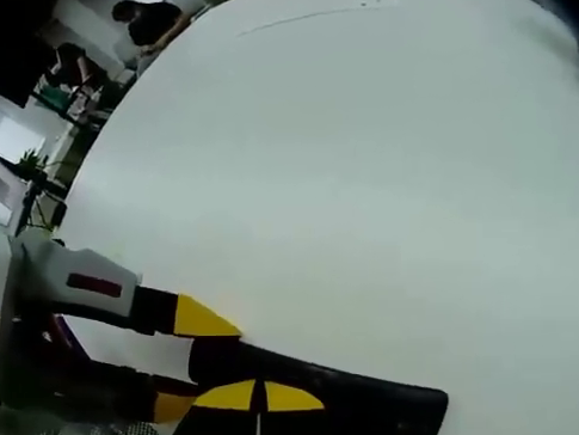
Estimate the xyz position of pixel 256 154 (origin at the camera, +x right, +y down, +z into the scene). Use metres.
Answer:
(-0.027, -0.053, 0.207)

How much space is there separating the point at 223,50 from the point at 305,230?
0.394m

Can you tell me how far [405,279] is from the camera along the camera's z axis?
12.2cm

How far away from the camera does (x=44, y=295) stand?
0.067 meters

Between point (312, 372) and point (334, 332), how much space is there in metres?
0.025

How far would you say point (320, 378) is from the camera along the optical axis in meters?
0.108

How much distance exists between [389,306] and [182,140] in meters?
0.274

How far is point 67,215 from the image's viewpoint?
0.410 metres

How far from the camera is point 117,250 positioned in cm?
24.1

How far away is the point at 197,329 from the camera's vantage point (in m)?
0.118

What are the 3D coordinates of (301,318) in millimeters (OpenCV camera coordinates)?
(8, 56, 134)

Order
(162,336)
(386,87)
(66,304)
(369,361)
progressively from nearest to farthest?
(66,304), (369,361), (162,336), (386,87)

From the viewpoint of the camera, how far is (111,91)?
1.573m

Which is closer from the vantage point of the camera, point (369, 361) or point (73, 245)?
point (369, 361)

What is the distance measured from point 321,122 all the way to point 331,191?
6.8 cm

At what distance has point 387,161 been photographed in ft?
0.515

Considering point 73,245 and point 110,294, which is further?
point 73,245

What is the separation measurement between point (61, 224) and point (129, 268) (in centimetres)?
42.2

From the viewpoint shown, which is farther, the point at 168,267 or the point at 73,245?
the point at 73,245

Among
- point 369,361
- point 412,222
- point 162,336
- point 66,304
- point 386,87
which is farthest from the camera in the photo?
point 386,87

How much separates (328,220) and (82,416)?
182mm

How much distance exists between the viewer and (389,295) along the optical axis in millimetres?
122

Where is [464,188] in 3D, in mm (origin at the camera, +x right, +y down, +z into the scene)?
(109, -23, 129)
